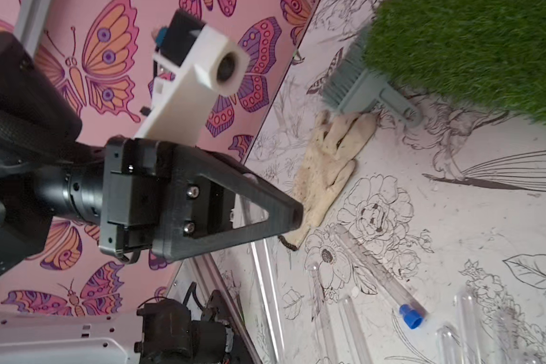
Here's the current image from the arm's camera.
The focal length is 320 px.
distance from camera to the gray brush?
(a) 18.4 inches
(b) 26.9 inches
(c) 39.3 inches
(a)
